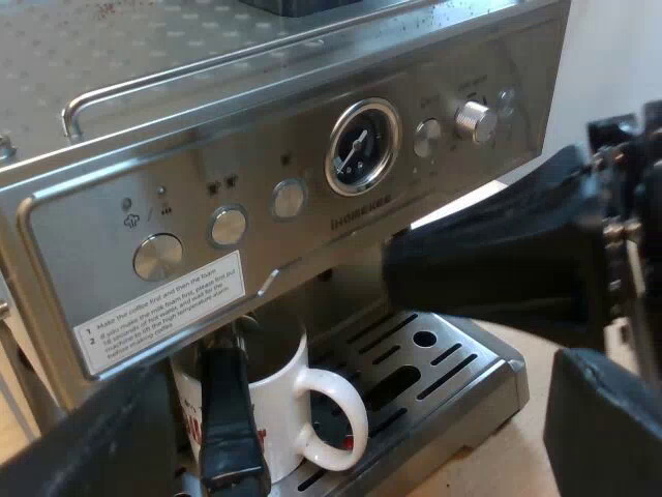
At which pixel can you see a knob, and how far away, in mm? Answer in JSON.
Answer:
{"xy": [475, 121], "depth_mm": 315}

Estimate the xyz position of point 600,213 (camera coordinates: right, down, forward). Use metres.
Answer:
(0.075, -0.015, 0.182)

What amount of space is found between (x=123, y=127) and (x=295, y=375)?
19.6 cm

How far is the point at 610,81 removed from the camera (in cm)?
120.0

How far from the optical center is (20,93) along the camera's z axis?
229 millimetres

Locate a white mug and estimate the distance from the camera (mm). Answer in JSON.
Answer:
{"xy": [284, 399], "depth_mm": 363}

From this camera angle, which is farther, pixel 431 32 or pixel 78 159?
pixel 431 32

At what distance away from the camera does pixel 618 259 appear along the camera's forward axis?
18.2 centimetres

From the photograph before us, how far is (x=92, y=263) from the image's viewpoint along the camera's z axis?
21.4 centimetres

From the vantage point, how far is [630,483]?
92mm

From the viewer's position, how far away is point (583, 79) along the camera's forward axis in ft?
4.09

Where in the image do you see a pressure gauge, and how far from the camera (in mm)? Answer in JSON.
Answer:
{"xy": [363, 146], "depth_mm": 285}

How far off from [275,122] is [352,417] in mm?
189

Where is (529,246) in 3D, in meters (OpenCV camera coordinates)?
(0.057, -0.005, 0.190)

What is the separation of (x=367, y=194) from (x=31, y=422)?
0.894ft

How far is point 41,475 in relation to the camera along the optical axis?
0.08 meters

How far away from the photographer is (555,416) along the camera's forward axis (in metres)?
0.12

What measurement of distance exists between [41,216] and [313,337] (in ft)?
1.05

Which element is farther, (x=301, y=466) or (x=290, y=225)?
(x=301, y=466)

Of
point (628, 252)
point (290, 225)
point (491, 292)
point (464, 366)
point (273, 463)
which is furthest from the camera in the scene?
point (464, 366)
